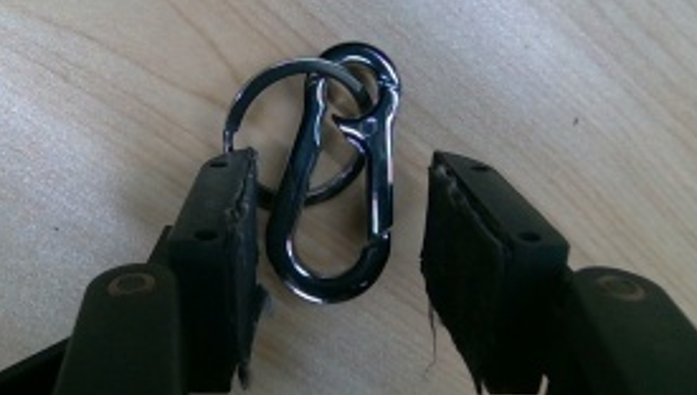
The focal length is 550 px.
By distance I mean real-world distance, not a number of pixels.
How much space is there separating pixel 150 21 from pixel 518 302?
7.8 centimetres

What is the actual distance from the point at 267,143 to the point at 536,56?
59 mm

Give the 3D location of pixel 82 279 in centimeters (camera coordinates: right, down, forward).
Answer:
(-5.3, 1.6, 10.5)

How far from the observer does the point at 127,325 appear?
6.0cm

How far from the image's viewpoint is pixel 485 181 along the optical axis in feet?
0.291

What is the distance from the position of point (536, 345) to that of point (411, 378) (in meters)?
0.056

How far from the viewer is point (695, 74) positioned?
5.04 inches

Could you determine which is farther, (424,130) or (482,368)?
(424,130)

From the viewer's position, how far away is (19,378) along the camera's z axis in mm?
62

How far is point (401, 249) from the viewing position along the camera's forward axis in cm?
12.1

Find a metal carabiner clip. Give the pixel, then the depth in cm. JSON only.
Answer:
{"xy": [338, 188], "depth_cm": 11.4}

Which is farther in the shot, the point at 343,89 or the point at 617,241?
the point at 617,241

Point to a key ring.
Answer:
(269,94)

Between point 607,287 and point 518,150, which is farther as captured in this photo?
point 518,150

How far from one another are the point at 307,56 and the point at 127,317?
0.207 feet

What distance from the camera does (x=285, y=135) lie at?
0.357 ft

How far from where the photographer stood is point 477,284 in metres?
0.081

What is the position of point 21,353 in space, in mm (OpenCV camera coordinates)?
(-65, 31, 105)

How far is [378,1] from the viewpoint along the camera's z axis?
107 mm
